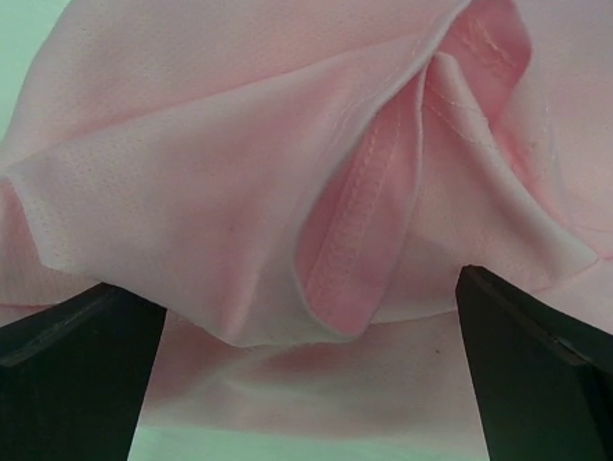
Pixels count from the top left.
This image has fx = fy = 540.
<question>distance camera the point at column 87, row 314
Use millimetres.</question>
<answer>107 mm</answer>
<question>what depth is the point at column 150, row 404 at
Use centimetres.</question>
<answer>17.5 cm</answer>
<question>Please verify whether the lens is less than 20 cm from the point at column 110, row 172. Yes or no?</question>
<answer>yes</answer>
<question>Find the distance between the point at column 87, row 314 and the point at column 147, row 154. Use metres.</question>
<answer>0.044 m</answer>
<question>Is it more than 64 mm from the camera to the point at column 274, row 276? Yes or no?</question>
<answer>yes</answer>
